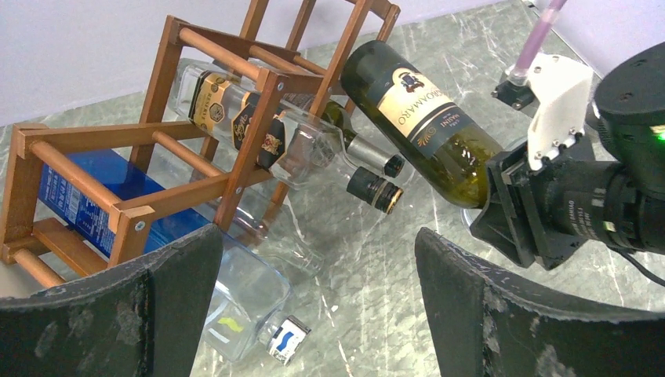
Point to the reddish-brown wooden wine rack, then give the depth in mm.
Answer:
(262,118), 290 mm

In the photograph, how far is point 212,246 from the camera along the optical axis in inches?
5.27

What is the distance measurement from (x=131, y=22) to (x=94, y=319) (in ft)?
1.84

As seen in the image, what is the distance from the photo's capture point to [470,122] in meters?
0.33

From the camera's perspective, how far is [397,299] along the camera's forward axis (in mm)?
426

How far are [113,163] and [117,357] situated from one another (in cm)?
31.7

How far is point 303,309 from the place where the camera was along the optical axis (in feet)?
1.37

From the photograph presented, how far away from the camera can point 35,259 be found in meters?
0.28

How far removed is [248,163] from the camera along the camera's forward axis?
310mm

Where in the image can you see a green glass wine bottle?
[424, 118]

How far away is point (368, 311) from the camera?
0.42m

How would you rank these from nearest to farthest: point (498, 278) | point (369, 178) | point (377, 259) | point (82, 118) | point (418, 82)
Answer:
1. point (498, 278)
2. point (369, 178)
3. point (418, 82)
4. point (377, 259)
5. point (82, 118)

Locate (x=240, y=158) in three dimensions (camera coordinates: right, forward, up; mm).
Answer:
(-82, 303, 29)

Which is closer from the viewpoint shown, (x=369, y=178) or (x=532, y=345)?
(x=532, y=345)

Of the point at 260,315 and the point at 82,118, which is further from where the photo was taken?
the point at 82,118

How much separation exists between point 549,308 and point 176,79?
38.5cm

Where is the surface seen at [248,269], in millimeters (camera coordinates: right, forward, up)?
(-70, 289, -67)

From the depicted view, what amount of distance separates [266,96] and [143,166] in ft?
0.59

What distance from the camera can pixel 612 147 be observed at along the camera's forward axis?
183mm
